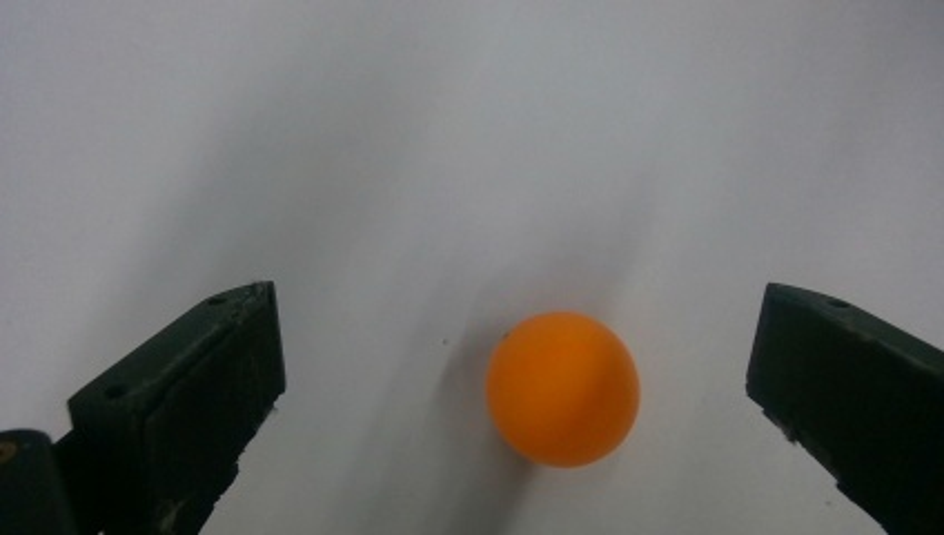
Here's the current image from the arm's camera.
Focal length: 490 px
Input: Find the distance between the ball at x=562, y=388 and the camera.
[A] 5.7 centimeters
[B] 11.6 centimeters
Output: B
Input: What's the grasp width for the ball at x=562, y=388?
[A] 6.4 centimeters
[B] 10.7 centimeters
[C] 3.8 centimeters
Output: C
